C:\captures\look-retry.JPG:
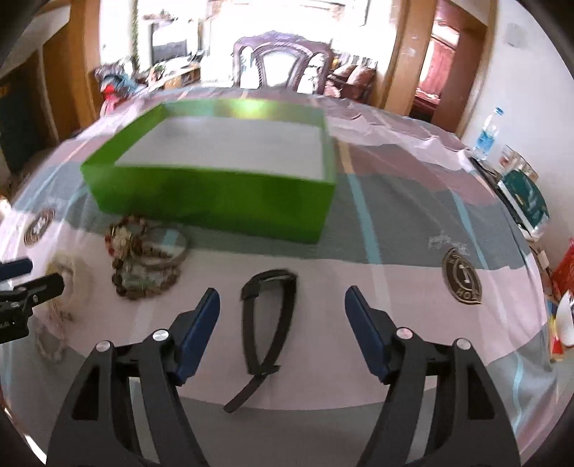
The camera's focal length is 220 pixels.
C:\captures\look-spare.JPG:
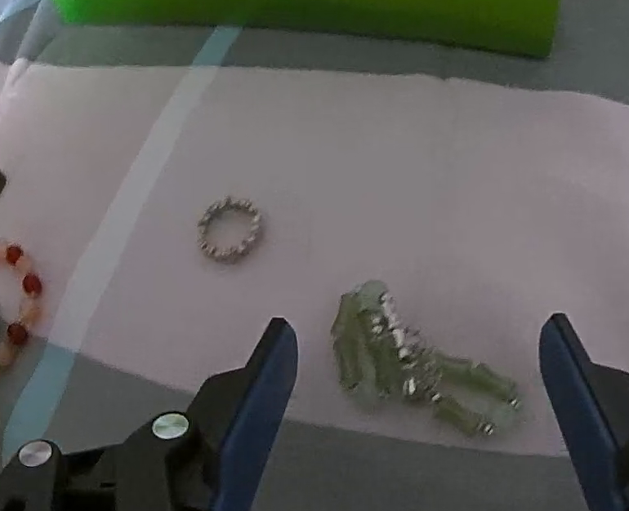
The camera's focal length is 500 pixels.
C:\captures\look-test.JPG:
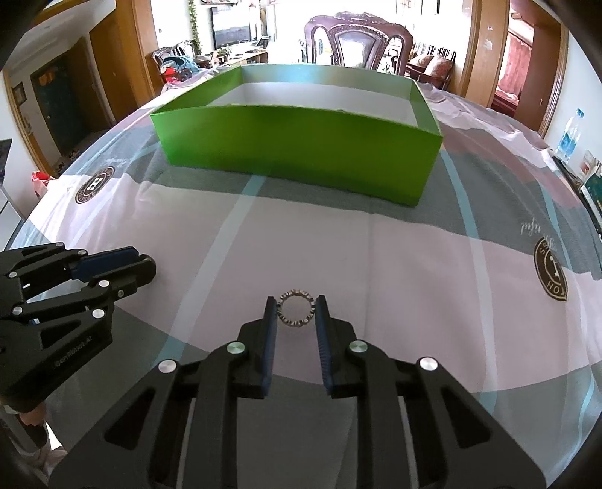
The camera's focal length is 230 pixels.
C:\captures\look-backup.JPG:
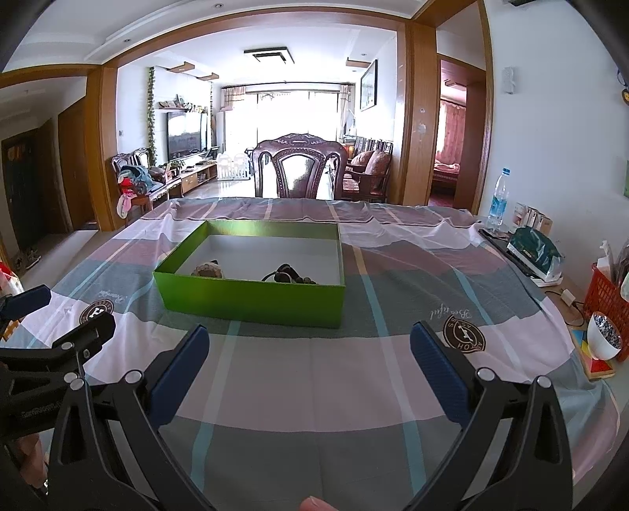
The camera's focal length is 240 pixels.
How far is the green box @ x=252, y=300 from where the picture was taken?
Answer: 30.7 cm
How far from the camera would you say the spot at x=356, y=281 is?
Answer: 42.6 cm
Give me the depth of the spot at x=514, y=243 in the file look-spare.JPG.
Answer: 14.3 cm
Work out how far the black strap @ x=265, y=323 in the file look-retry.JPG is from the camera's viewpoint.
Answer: 16.2 cm
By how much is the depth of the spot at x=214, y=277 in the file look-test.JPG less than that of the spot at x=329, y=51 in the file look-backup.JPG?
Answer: 281.8 cm
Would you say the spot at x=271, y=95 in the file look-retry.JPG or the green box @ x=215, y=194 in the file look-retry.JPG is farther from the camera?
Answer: the spot at x=271, y=95 in the file look-retry.JPG
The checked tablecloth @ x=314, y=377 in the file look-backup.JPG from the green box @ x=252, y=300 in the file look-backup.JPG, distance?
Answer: 12.7 cm
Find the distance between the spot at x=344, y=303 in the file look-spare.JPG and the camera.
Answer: 14.4 cm
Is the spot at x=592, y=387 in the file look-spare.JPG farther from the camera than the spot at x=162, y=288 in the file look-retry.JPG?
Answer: nope
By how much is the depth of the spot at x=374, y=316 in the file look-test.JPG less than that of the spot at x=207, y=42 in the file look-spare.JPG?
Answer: 8.8 cm
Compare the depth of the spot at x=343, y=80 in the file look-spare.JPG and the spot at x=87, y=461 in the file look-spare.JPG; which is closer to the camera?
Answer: the spot at x=87, y=461 in the file look-spare.JPG
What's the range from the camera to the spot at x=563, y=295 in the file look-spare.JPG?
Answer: 13.2 cm
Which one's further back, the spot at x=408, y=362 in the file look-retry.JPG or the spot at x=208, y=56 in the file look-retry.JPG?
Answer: the spot at x=208, y=56 in the file look-retry.JPG
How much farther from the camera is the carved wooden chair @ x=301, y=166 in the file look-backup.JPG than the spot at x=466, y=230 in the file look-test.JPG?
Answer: 90.8 cm
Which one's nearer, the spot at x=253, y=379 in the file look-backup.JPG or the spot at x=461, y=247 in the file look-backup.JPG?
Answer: the spot at x=253, y=379 in the file look-backup.JPG
